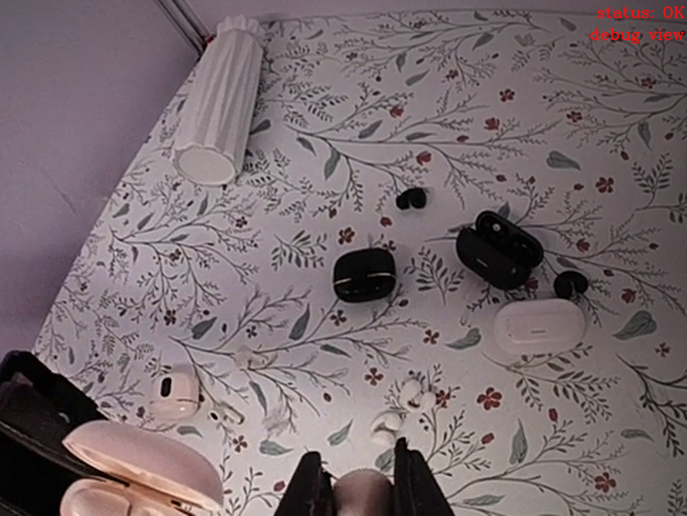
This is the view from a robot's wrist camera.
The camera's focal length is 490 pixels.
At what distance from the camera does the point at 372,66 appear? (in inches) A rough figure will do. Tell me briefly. 21 inches, roughly.
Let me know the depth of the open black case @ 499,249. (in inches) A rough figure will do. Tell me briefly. 14 inches from the camera.
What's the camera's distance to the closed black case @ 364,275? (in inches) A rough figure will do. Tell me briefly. Somewhere near 16 inches.
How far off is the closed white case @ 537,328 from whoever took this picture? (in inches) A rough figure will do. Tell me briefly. Somewhere near 13 inches.
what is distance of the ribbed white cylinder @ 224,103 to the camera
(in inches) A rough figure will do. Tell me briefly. Roughly 20 inches from the viewpoint.
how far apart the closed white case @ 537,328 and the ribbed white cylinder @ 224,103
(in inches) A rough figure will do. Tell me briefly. Close to 16 inches.
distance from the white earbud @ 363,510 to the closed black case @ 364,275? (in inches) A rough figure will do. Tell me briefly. Just about 13 inches.
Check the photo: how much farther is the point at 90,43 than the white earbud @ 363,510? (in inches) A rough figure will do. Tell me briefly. The gap is 21 inches.
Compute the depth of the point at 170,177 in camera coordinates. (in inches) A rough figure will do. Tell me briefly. It's 24 inches away.
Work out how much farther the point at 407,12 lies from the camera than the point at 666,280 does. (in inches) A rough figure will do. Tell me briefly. The gap is 10 inches.
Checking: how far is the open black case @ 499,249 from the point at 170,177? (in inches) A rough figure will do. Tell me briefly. Approximately 17 inches.
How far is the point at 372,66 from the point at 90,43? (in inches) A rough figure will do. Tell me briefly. approx 17 inches
